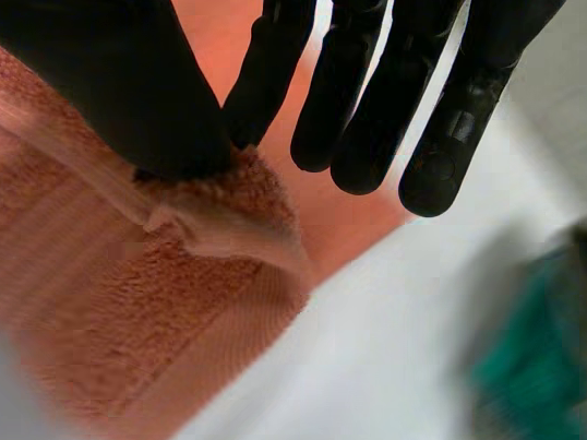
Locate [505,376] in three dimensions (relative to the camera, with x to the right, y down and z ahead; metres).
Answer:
(0.119, 0.087, 0.241)

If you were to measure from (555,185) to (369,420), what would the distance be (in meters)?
0.503

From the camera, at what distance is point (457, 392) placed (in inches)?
10.97

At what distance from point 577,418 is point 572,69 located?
474 millimetres

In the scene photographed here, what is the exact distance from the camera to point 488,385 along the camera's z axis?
0.244 m

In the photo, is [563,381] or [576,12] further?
[576,12]

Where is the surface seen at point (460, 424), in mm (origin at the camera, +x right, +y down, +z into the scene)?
(104, 127, 270)

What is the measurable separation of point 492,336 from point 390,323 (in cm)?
11.5

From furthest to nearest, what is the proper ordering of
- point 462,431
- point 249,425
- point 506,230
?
point 506,230, point 462,431, point 249,425

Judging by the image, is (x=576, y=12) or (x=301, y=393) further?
(x=576, y=12)

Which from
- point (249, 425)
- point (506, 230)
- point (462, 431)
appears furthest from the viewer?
point (506, 230)

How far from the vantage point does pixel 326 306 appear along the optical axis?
247 mm

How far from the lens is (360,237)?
28.9 centimetres

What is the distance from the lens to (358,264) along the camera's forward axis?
0.276 meters

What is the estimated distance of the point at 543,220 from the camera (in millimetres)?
524

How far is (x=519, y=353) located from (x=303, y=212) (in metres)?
0.151

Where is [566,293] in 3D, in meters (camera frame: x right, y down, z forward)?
(0.163, 0.043, 0.254)

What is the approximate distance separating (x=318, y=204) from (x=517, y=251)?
261 millimetres

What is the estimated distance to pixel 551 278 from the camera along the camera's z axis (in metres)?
0.278

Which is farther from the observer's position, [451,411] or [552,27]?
[552,27]

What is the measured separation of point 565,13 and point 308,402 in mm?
548

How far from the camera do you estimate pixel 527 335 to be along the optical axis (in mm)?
258

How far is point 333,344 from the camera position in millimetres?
238
